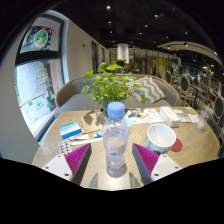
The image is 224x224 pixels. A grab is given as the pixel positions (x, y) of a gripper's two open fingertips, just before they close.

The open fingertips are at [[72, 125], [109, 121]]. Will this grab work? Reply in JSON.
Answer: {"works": false, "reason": "finger_hits_object"}

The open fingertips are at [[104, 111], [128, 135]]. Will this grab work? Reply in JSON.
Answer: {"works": true}

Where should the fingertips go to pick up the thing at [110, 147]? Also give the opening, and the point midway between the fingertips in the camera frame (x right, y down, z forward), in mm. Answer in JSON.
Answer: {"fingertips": [[99, 114], [134, 131]], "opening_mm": 86, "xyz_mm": [3, 20, 166]}

